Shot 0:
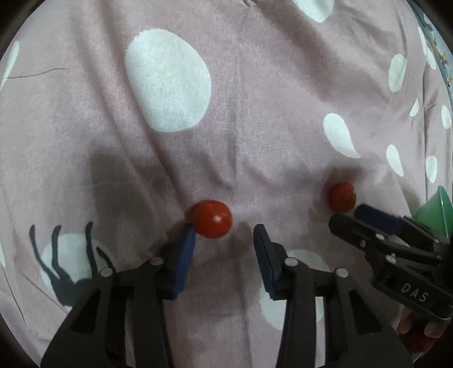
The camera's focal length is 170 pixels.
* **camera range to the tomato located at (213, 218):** 4 in.
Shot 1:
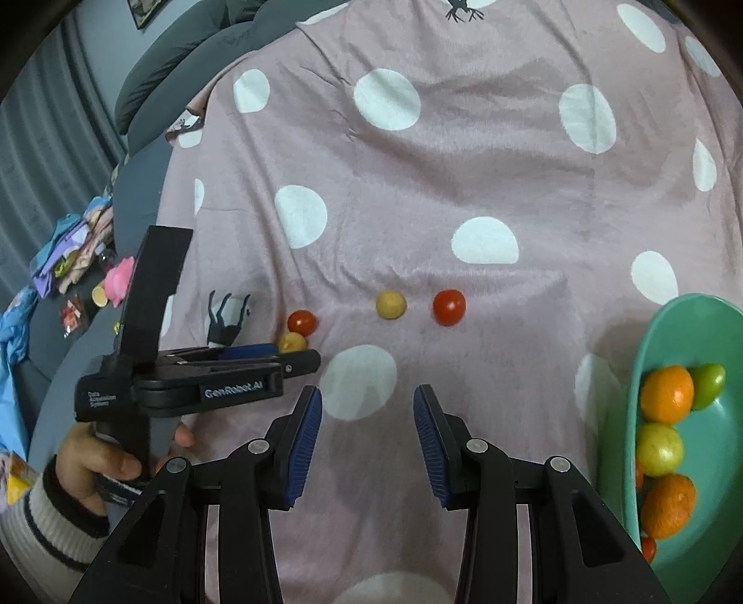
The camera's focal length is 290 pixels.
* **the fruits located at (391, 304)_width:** 1 in.
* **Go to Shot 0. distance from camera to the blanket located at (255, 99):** 5 in.
